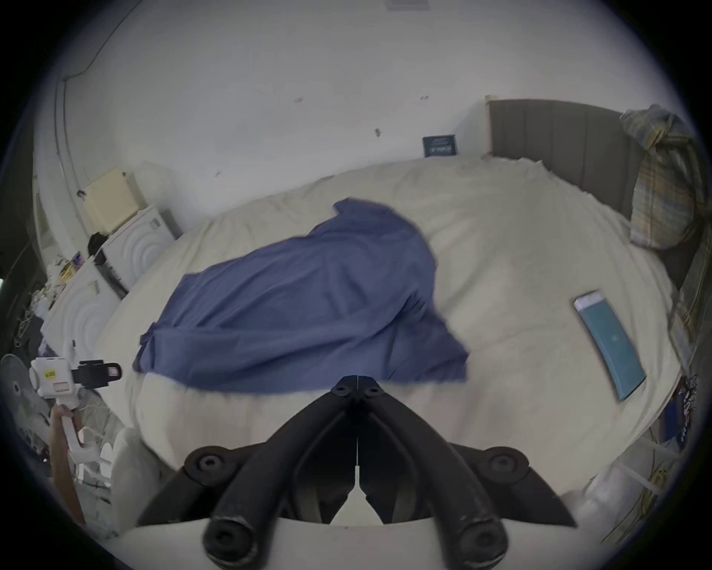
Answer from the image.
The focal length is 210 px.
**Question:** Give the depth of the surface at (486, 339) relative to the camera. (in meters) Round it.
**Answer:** ~0.20 m.

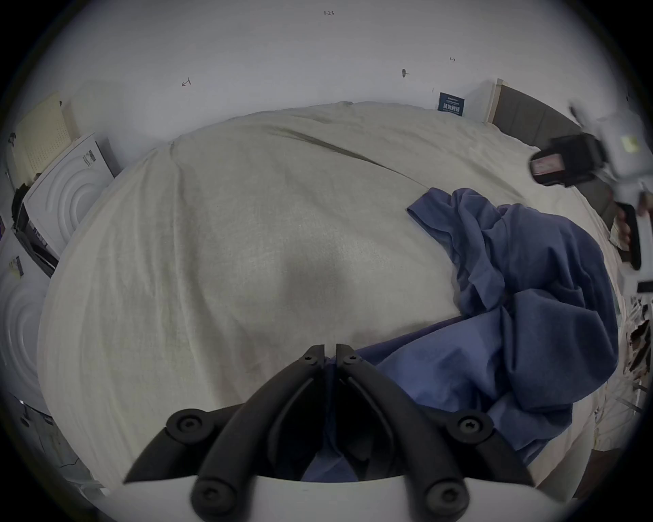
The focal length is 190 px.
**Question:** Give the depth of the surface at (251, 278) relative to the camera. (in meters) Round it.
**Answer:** ~0.16 m.

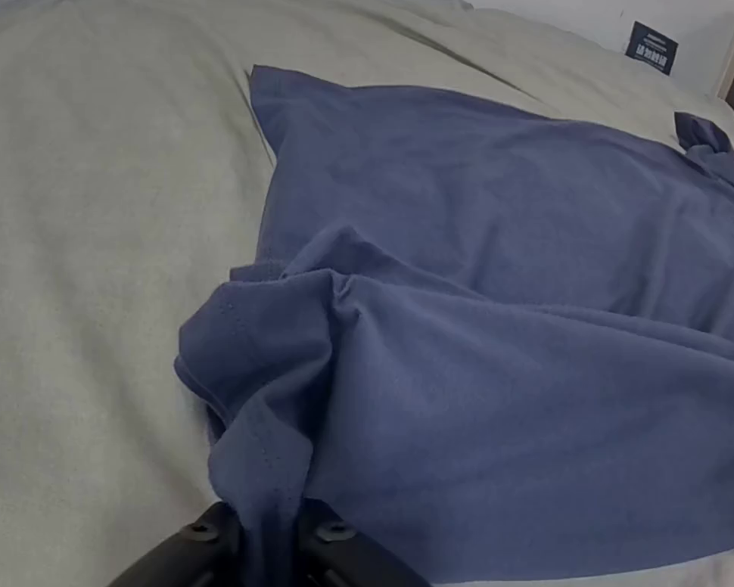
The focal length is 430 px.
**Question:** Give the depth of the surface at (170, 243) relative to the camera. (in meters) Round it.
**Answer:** ~0.18 m.

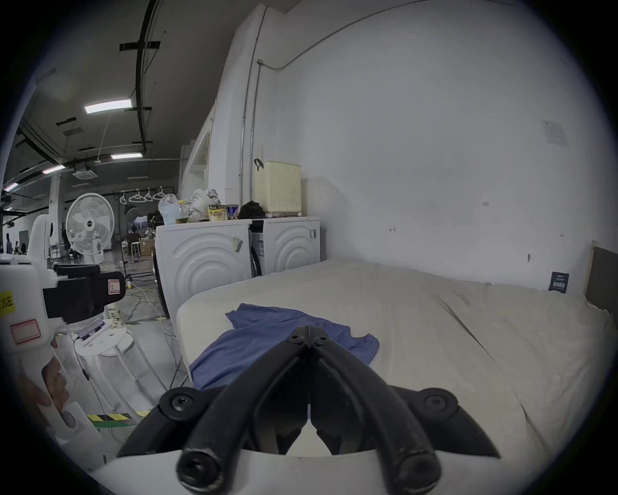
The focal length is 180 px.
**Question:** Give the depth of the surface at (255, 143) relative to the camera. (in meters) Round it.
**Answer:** ~1.90 m.

